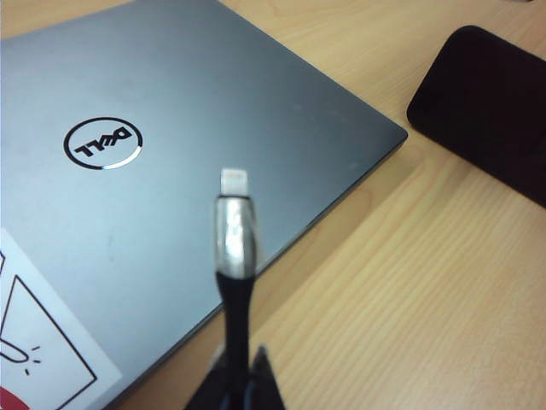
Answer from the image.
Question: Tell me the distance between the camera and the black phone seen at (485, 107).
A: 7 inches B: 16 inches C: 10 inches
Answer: C

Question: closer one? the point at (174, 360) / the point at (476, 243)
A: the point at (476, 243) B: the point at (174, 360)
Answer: B

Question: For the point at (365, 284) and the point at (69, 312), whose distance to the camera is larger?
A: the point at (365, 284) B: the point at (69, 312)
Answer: A

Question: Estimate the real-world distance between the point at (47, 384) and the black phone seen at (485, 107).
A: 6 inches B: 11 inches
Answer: B

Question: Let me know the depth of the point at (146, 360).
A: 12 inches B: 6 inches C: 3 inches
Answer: B

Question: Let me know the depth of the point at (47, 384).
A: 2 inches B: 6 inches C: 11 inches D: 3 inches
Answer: B

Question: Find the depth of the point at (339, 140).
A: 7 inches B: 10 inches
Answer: B

